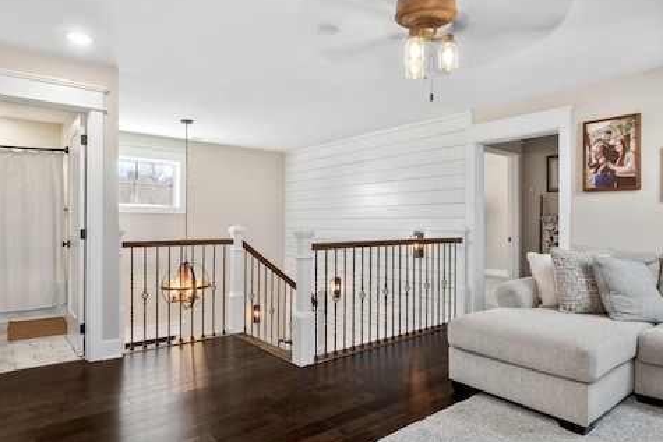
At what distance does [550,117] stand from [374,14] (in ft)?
7.69

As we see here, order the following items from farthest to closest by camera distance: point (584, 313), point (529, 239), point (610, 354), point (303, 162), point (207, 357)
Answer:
point (303, 162) → point (529, 239) → point (207, 357) → point (584, 313) → point (610, 354)

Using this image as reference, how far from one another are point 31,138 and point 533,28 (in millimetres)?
5583

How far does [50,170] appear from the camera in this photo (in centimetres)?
519

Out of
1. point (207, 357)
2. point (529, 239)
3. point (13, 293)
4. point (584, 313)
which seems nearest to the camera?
point (584, 313)

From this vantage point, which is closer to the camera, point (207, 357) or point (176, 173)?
point (207, 357)

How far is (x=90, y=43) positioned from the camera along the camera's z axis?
3.11 m

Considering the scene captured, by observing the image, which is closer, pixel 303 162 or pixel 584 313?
pixel 584 313

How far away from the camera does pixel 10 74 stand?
124 inches

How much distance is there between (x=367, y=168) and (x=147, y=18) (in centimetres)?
380

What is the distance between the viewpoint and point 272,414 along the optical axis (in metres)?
2.50

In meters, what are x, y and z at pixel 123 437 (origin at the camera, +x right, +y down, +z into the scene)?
(-1.10, 1.14, 2.26)

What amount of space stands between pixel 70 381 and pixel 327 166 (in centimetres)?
462

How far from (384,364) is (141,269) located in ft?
14.7

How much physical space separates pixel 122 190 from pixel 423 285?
452cm

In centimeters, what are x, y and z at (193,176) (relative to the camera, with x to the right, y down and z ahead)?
(-219, -71, 675)

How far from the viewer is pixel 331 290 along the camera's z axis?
21.6 ft

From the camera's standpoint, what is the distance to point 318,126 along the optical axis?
5644 millimetres

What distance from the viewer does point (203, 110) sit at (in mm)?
4931

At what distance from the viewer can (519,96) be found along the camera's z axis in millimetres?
4237

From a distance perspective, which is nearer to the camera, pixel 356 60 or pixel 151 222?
pixel 356 60

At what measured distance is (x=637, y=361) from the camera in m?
2.65

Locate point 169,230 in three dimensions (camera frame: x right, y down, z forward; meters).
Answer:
(-2.47, 0.15, 6.50)
